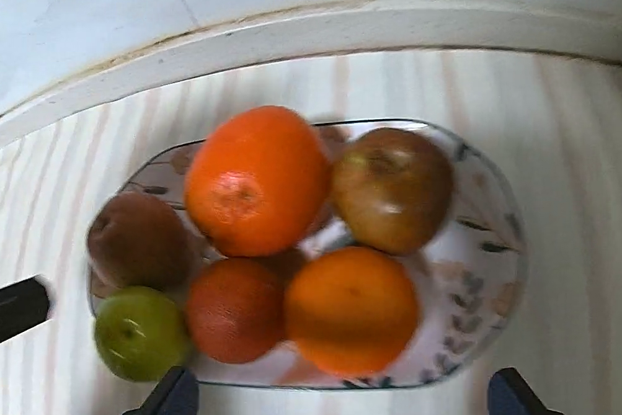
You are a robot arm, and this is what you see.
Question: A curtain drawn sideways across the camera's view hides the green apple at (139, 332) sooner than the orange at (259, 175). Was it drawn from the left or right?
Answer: Left.

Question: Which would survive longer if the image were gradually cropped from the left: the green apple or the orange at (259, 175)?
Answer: The orange.

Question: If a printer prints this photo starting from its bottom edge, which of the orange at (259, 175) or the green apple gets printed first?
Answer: The green apple.

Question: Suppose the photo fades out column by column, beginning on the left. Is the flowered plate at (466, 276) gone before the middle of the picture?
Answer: No.

